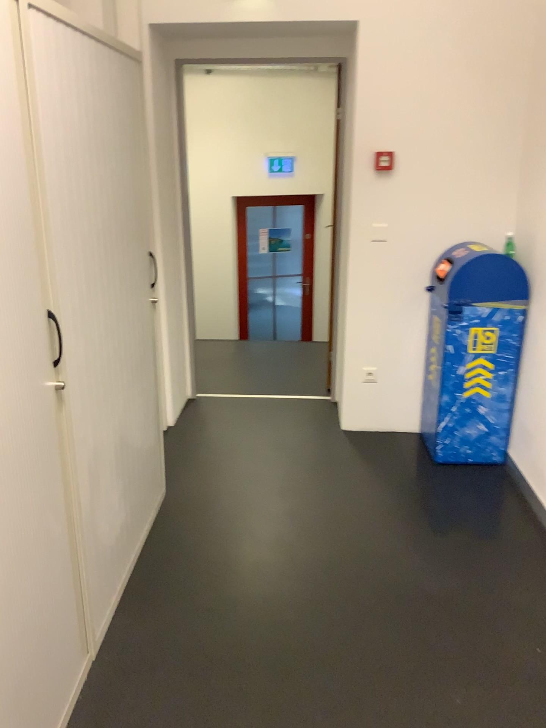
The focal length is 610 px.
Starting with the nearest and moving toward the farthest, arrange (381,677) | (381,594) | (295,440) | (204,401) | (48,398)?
(48,398), (381,677), (381,594), (295,440), (204,401)

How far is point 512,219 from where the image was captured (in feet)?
10.1

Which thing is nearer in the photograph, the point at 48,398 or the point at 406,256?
the point at 48,398

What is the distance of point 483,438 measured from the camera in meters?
3.10

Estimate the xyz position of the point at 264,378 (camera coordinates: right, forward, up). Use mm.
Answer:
(-52, 4301, -157)

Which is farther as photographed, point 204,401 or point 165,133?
point 204,401

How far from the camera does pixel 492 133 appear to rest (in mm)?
2986

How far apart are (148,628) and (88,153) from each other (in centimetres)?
154

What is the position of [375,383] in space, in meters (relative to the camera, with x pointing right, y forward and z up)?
(0.58, 3.43, -0.16)

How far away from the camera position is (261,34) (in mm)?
3127

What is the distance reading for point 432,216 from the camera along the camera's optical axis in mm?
3135

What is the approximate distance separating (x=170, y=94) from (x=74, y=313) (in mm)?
2018

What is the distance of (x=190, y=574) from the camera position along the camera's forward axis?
232cm

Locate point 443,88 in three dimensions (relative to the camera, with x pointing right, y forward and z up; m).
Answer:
(0.83, 2.94, 1.30)

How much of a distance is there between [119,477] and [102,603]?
1.36 ft

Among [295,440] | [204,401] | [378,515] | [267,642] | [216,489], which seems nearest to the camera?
[267,642]

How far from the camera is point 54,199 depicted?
1524mm

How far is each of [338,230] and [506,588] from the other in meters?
2.20

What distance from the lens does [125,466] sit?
2.23m

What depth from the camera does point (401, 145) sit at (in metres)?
3.04

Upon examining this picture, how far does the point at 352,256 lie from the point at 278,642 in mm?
1974

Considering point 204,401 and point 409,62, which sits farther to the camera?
point 204,401

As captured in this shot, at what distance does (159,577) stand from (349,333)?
167 centimetres
